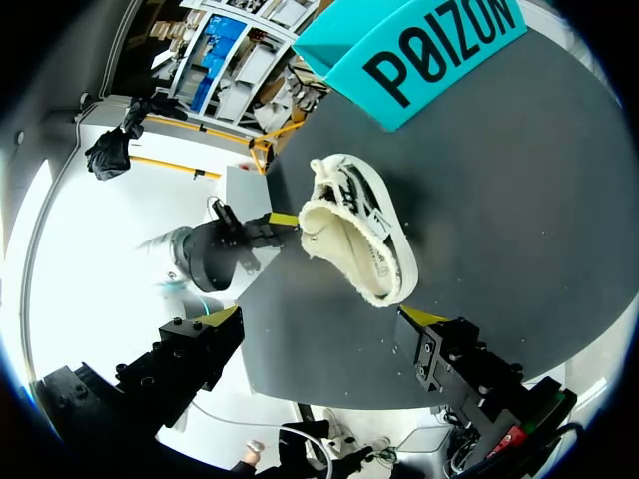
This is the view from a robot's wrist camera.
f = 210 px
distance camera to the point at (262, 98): 200 cm.
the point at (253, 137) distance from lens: 219 cm.
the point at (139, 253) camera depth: 30 cm.
